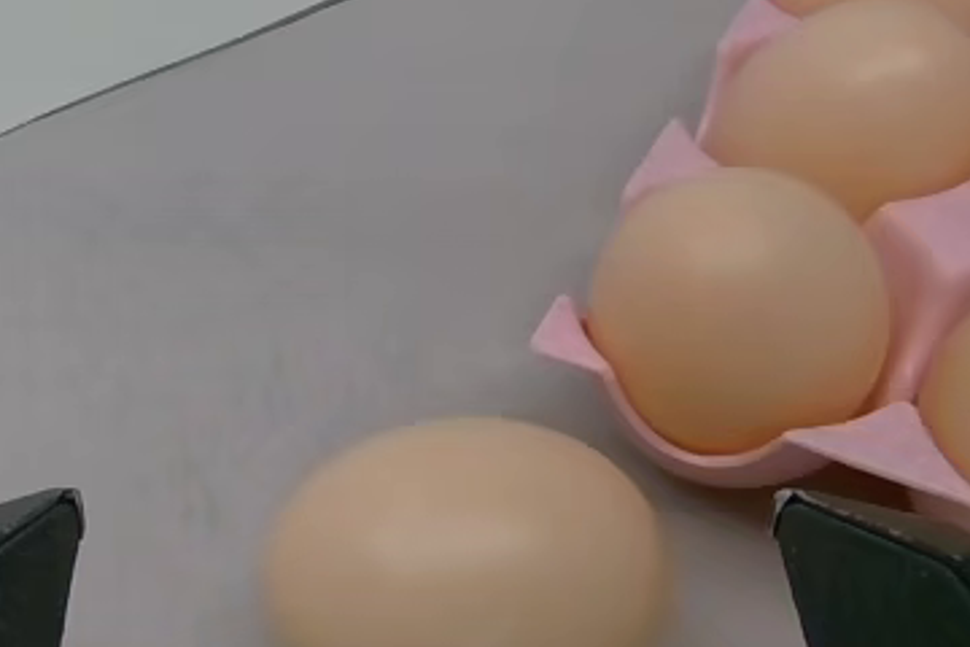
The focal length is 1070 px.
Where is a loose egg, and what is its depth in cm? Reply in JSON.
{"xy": [464, 580], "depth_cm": 11.3}
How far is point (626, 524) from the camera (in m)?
0.122
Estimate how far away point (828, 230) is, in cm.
12.4
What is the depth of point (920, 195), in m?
0.144
